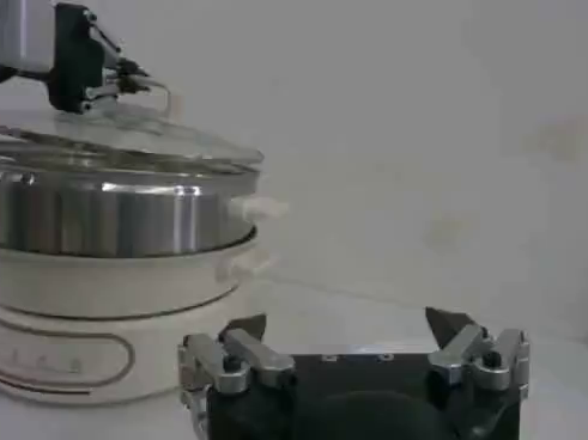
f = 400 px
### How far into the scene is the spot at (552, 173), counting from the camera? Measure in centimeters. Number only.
57.4

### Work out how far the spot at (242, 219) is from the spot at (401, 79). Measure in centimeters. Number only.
37.9

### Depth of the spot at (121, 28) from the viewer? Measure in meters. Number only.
0.769

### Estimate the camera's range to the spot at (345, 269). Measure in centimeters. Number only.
70.2

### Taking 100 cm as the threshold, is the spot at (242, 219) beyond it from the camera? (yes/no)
No.

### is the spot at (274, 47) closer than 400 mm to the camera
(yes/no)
No.

